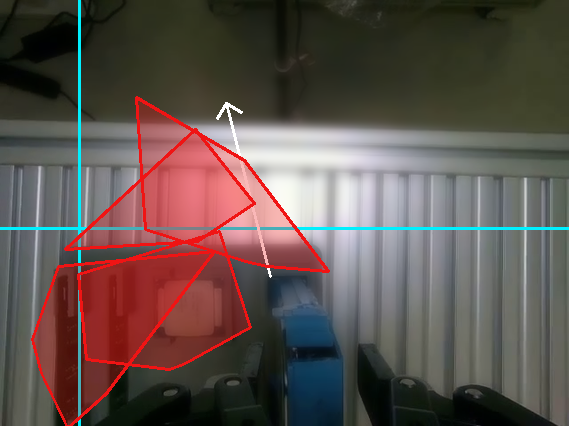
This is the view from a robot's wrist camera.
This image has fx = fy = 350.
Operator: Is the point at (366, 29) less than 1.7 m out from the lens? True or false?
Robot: True.
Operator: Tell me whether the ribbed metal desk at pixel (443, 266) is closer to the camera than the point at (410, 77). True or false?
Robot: True.
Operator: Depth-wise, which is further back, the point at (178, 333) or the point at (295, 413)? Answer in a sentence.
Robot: Of the point at (178, 333) and the point at (295, 413), the camera is farther from the point at (178, 333).
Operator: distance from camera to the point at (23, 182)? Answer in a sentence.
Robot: The point at (23, 182) has a depth from the camera of 0.283 m.
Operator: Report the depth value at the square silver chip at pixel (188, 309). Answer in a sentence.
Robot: The photo places the square silver chip at pixel (188, 309) at a depth of 0.259 m.
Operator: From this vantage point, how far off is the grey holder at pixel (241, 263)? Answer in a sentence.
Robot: Seen from the camera, the grey holder at pixel (241, 263) lies at a depth of 0.276 m.
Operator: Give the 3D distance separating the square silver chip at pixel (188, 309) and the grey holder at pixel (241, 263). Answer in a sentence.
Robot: The direct distance between the square silver chip at pixel (188, 309) and the grey holder at pixel (241, 263) works out to 0.052 m.
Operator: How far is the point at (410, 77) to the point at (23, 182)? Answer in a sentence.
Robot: The 3D distance between the point at (410, 77) and the point at (23, 182) comes to 1.129 m.
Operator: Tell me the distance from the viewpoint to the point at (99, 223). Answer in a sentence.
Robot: From the lens, the point at (99, 223) is about 0.282 m away.
